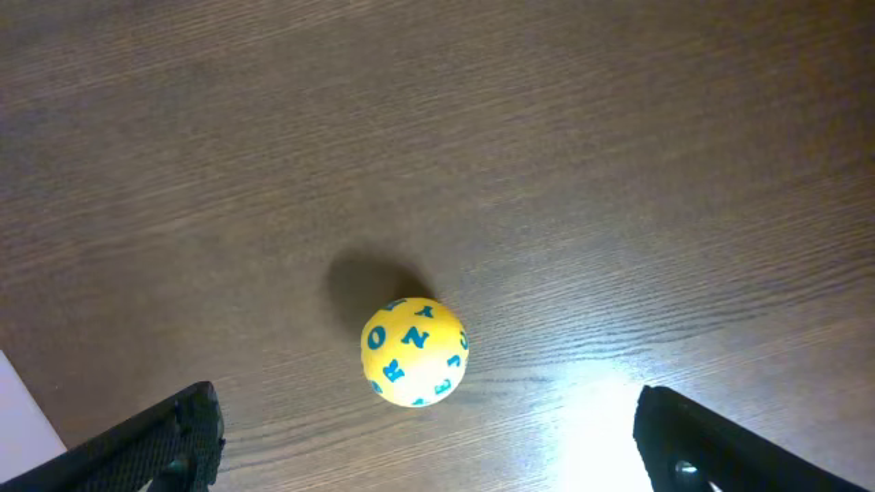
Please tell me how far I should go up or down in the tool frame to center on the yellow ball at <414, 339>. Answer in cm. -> down by 8.0
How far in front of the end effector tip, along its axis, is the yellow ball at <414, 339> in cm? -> 13.1
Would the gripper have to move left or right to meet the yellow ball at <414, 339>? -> left
